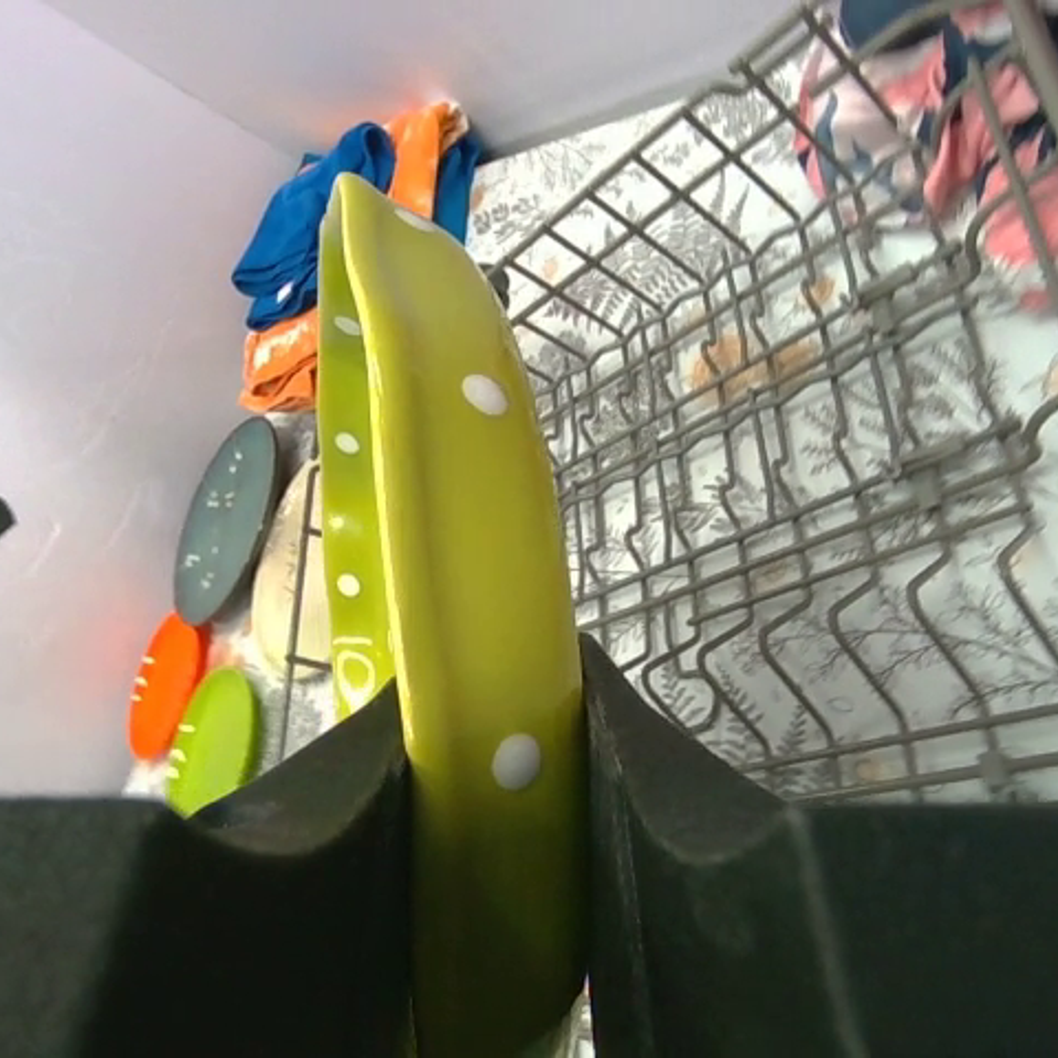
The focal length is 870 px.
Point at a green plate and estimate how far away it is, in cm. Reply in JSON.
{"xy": [212, 754], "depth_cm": 73.0}
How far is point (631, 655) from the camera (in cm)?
42.4
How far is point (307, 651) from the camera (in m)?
0.663
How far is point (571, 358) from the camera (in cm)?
53.3
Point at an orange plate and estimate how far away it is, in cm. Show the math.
Position in the image: (173, 666)
Endpoints: (133, 753), (190, 626)
Size in pixels = sqrt((190 - 133)^2 + (753 - 626)^2) = 139 px
Real size ≈ 14.2 cm
Depth = focal length * real size / size in pixels = 870 * 14.2 / 139 = 88.9 cm
